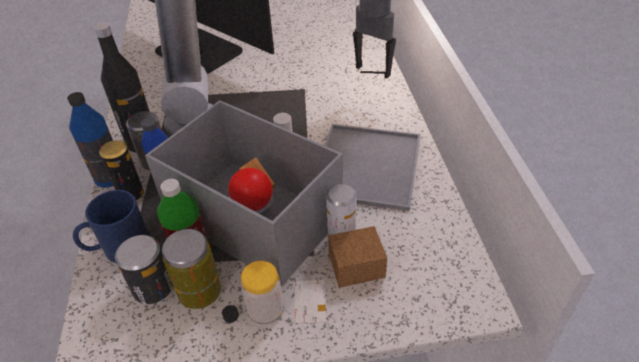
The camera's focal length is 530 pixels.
Input: How distant is the mug at (110, 213) from the spot at (291, 1)? Use cm.
Output: 101.9 cm.
Input: Check whether the distance from the camera to the jar at (262, 292) exceeds 100 cm.
Output: No.
Input: Tell me the distance from the camera to the mug at (110, 213). Use cm.
Output: 103.1 cm.
Input: I'm wondering how far the bottle at (120, 83) is from the can at (144, 269). Use cm.
Output: 43.8 cm.
Input: Which one's further back, the can at (144, 269) or the bottle at (120, 83)?
Output: The bottle.
Input: Is the spot at (311, 331) at a shallower depth than the spot at (217, 90)?
Output: Yes.
